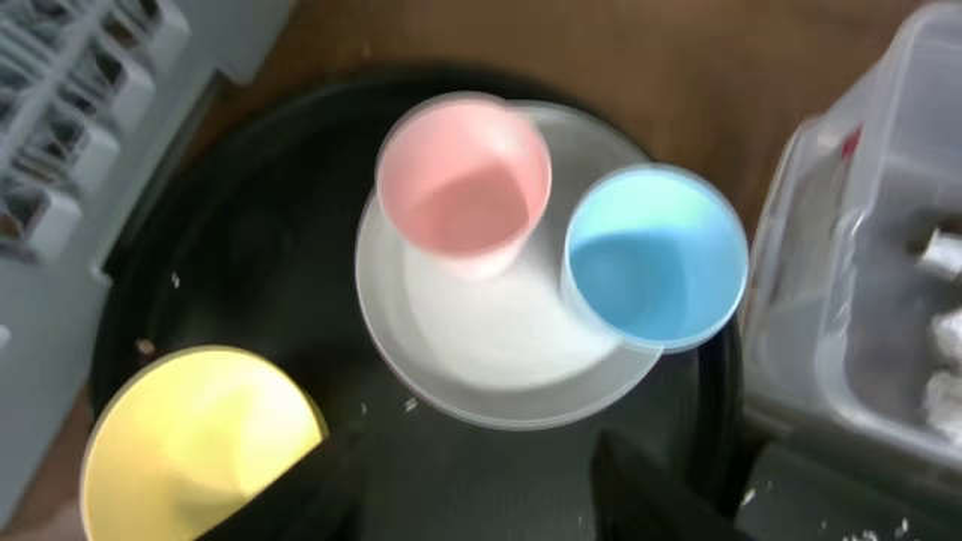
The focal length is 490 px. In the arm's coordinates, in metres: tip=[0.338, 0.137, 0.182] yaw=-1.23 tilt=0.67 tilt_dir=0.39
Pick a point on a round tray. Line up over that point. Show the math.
Round tray: at (235, 272)
Where the gripper would land: (490, 409)
Gap right in the picture: about -0.159 m
Gap up in the picture: about 0.081 m
Picture right, in the arm's axes = (cos(yaw), sin(yaw)) = (cos(-1.23), sin(-1.23)) = (0.334, -0.942)
Picture up, in the arm's axes = (-sin(yaw), cos(yaw)) = (0.942, 0.334)
Move = gap right * picture right + gap up * picture up = -0.159 * (0.334, -0.942) + 0.081 * (0.942, 0.334) = (0.023, 0.177) m
New position = tip + move = (0.338, 0.137) + (0.023, 0.177) = (0.361, 0.314) m
Distance to move = sqrt(0.023^2 + 0.177^2) = 0.178 m
Lined up before moving (within 0.02 m)? 0.178 >= 0.02, so no
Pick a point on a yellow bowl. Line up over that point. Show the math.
Yellow bowl: at (212, 423)
Where the gripper would land: (490, 409)
Gap right in the picture: about -0.157 m
Gap up in the picture: about -0.009 m
Picture right, in the arm's axes = (cos(yaw), sin(yaw)) = (cos(-1.23), sin(-1.23)) = (0.334, -0.942)
Picture up, in the arm's axes = (-sin(yaw), cos(yaw)) = (0.942, 0.334)
Move = gap right * picture right + gap up * picture up = -0.157 * (0.334, -0.942) + (-0.009) * (0.942, 0.334) = (-0.061, 0.145) m
New position = tip + move = (0.338, 0.137) + (-0.061, 0.145) = (0.277, 0.282) m
Distance to move = sqrt((-0.061)^2 + 0.145^2) = 0.157 m
Lined up before moving (within 0.02 m)? 0.157 >= 0.02, so no
